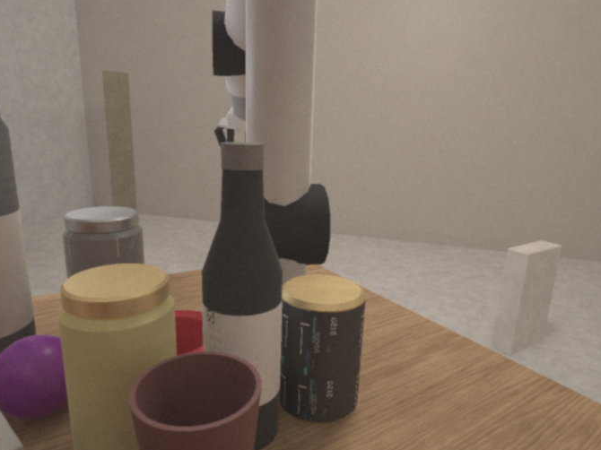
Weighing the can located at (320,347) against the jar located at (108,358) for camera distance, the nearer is the jar.
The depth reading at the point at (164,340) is eleven inches.
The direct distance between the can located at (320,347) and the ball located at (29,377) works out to nine inches.
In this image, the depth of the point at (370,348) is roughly nineteen inches.
